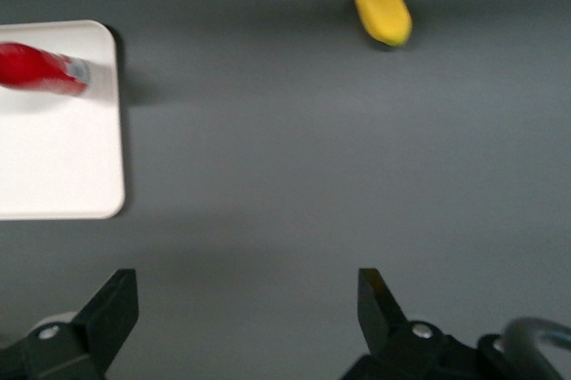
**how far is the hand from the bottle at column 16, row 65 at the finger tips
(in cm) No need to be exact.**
37

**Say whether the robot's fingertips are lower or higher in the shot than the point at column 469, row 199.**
lower

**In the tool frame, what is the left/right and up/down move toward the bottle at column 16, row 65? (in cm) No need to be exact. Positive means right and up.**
-25, 11

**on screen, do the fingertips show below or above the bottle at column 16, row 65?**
below

